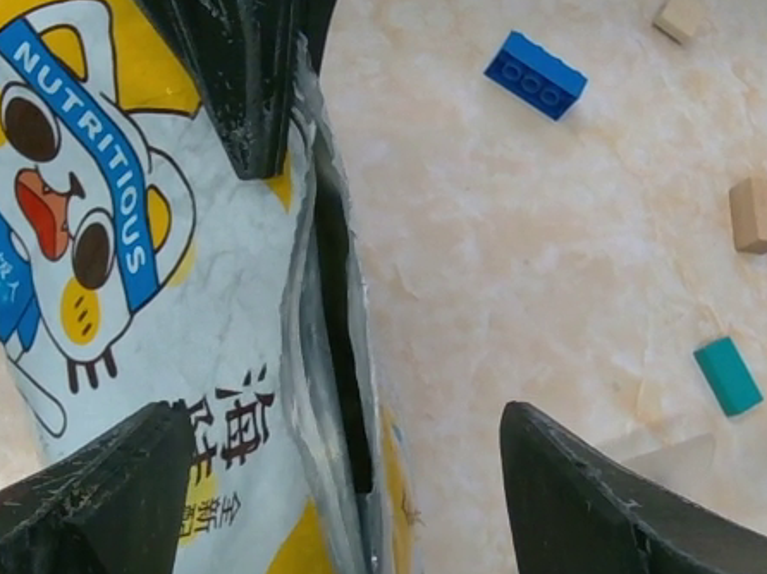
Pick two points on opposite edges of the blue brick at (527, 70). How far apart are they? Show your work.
Actual span ≈ 6.2 cm
Edge pixels: (499, 52), (574, 101)
Span in pixels = sqrt((574 - 499)^2 + (101 - 52)^2) = 90 px
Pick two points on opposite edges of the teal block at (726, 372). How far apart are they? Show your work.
Actual span ≈ 5.0 cm
Edge pixels: (710, 342), (746, 409)
Span in pixels = sqrt((746 - 710)^2 + (409 - 342)^2) = 76 px
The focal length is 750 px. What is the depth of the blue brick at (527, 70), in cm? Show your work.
Depth = focal length * actual span / span in pixels = 750 * 6.2 / 90 = 51.7 cm
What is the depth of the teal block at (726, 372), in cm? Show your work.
Depth = focal length * actual span / span in pixels = 750 * 5.0 / 76 = 49.3 cm
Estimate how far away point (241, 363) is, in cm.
19.7
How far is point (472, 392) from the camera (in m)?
0.47
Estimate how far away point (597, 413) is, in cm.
48.4
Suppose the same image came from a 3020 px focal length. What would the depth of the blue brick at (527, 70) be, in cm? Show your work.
Depth = focal length * actual span / span in pixels = 3020 * 6.2 / 90 = 208.0 cm
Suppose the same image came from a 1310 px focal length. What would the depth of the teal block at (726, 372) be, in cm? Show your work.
Depth = focal length * actual span / span in pixels = 1310 * 5.0 / 76 = 86.2 cm
